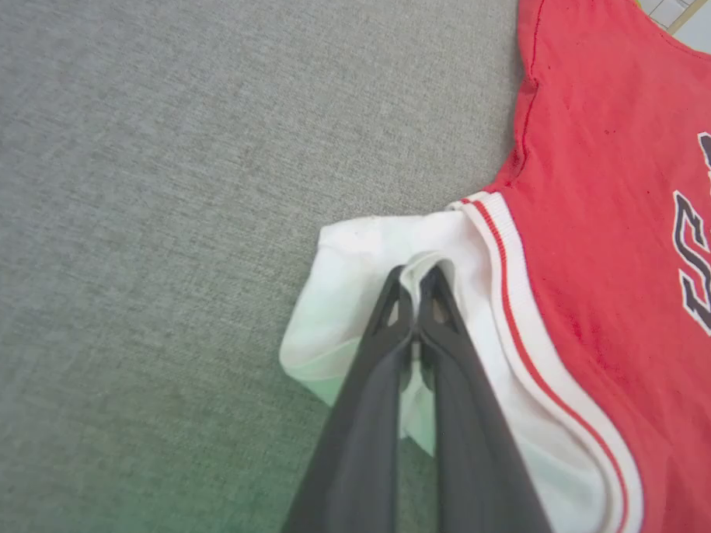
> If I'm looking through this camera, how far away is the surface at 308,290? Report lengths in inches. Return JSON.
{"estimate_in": 4.4}
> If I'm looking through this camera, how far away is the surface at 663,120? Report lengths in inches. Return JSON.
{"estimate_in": 7.8}
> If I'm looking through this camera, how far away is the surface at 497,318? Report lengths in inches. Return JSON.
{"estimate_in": 4.6}
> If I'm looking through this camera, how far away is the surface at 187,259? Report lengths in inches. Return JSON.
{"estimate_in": 4.4}
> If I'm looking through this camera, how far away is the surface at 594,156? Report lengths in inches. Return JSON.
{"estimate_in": 6.4}
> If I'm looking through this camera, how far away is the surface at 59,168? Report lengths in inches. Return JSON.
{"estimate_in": 4.5}
